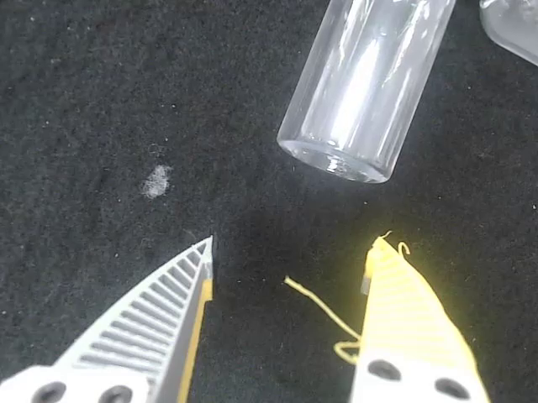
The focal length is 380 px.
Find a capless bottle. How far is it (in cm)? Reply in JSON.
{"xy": [361, 93], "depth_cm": 12.4}
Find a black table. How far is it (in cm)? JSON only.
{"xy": [102, 100], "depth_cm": 14.7}
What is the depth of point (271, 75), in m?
0.16
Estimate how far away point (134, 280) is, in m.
0.15
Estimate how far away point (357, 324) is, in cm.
16.0
